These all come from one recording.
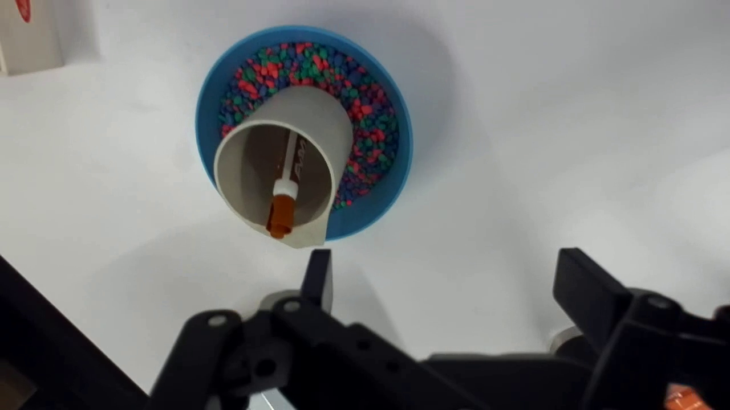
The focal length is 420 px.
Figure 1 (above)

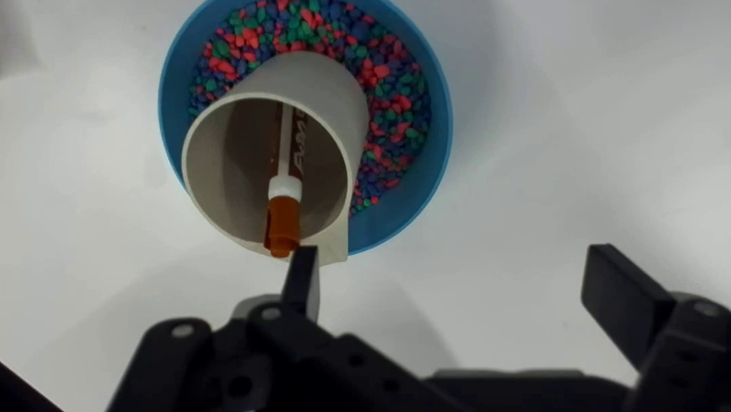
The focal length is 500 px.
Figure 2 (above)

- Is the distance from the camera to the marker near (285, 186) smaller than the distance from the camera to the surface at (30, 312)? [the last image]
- Yes
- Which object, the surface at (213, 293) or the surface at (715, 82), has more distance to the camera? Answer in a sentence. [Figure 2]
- Looking at the surface at (213, 293) and the surface at (715, 82), the one further back is the surface at (213, 293).
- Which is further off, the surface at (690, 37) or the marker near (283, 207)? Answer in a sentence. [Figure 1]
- Of the surface at (690, 37) and the marker near (283, 207), the one with the larger depth is the surface at (690, 37).
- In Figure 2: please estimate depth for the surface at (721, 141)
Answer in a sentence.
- The depth of the surface at (721, 141) is 338 millimeters.
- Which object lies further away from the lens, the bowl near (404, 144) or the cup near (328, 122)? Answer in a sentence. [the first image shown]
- For the bowl near (404, 144) versus the cup near (328, 122), the deeper object is the bowl.
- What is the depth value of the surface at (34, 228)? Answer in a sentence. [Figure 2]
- The z-distance from the camera to the surface at (34, 228) is 420 millimeters.
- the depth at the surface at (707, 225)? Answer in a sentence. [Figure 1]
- The estimated depth of the surface at (707, 225) from the camera is 406 millimeters.
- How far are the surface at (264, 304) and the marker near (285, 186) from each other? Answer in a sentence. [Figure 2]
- A string stretched from the surface at (264, 304) to the marker near (285, 186) would measure 130 millimeters.
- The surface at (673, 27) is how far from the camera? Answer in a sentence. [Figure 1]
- The depth of the surface at (673, 27) is 335 millimeters.
